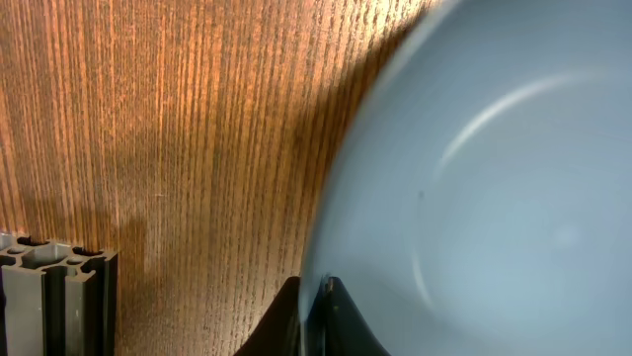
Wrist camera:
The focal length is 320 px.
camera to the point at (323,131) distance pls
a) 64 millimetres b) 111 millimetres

b

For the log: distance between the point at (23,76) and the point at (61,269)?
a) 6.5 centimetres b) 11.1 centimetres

a

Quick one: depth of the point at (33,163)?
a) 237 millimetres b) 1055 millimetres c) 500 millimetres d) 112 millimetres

d

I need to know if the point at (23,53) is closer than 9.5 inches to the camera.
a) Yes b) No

a

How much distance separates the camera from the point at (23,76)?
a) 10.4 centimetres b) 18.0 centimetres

a

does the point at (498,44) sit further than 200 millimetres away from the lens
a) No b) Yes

a

